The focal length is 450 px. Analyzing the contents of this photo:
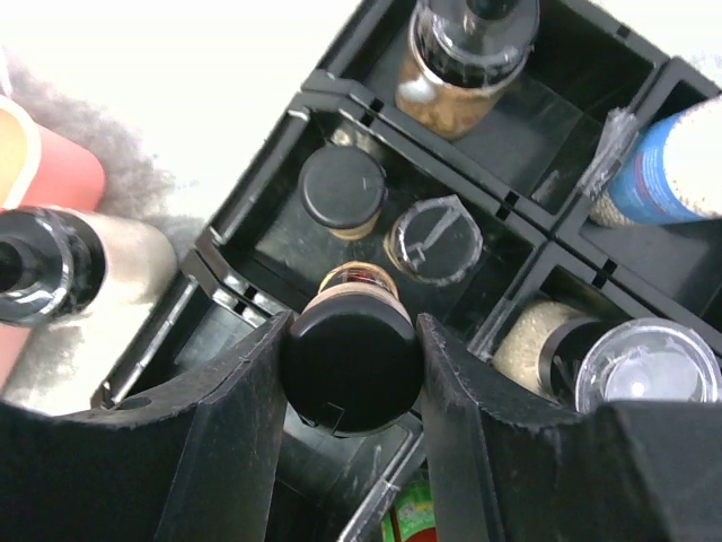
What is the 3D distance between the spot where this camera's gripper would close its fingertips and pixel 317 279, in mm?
170

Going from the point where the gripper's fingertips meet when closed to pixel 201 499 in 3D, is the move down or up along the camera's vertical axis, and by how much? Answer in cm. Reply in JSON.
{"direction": "down", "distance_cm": 1.9}

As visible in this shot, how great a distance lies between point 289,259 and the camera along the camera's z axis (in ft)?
1.03

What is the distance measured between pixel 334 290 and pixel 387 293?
0.074 ft

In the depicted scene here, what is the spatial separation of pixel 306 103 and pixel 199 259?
11.4 cm

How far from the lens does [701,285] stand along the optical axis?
0.32 m

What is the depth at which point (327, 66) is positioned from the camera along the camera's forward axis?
0.28 m

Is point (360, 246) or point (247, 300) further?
point (360, 246)

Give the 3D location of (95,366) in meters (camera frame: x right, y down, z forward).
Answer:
(-0.196, 0.070, 0.314)

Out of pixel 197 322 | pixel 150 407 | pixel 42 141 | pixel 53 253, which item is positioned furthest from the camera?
pixel 197 322

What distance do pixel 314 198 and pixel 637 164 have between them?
178 millimetres

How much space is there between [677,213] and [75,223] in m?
0.31

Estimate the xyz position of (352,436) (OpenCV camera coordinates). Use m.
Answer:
(-0.005, 0.050, 0.132)

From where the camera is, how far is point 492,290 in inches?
10.37

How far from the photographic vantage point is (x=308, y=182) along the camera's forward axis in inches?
8.22

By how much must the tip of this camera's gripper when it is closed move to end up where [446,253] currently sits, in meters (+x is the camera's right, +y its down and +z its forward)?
(0.041, -0.026, 0.060)

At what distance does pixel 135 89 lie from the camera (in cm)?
31.3

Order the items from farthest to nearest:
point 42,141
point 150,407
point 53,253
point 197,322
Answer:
point 197,322 > point 42,141 > point 53,253 > point 150,407

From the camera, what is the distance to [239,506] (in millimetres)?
90

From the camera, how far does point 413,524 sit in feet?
0.78

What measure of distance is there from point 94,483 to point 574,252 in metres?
0.24

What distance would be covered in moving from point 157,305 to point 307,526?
0.565ft

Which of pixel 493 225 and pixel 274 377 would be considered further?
pixel 493 225

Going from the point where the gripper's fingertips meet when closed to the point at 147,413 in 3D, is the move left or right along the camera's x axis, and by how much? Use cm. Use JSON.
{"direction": "left", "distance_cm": 2.9}

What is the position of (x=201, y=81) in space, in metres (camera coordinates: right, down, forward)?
(-0.120, -0.133, 0.314)

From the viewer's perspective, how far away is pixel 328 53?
0.28 metres

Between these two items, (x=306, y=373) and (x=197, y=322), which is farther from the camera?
(x=197, y=322)
